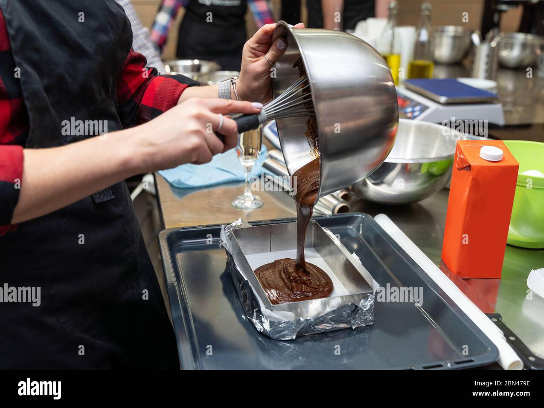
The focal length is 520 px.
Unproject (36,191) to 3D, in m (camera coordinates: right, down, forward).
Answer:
(-0.33, -0.02, 0.73)

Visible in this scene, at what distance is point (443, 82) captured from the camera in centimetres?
228

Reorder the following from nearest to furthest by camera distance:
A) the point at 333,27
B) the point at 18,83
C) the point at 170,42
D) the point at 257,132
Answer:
1. the point at 18,83
2. the point at 257,132
3. the point at 333,27
4. the point at 170,42

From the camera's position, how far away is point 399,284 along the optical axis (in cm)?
109

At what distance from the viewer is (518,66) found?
3.14 meters

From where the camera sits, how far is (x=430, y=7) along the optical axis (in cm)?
270

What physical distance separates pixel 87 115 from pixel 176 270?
0.37m

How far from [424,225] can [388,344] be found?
0.54 meters

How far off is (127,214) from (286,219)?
418 mm

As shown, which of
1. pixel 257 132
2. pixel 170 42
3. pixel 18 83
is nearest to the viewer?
pixel 18 83

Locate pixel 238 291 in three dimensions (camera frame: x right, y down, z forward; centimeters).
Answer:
(-7, 17, 104)

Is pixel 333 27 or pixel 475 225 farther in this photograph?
pixel 333 27

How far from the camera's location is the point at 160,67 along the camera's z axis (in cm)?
243

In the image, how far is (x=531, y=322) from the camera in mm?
999

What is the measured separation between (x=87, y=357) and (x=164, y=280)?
0.69 ft

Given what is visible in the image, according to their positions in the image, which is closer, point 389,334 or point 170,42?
point 389,334

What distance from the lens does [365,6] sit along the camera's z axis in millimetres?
3515

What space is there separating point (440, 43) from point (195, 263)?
2.53 meters

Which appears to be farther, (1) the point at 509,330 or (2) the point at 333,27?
(2) the point at 333,27

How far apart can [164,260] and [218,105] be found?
1.44ft

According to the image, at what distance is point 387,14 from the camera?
3.24 meters

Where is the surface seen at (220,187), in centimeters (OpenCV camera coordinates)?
(-16, -5, 161)

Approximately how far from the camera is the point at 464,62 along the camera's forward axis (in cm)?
331
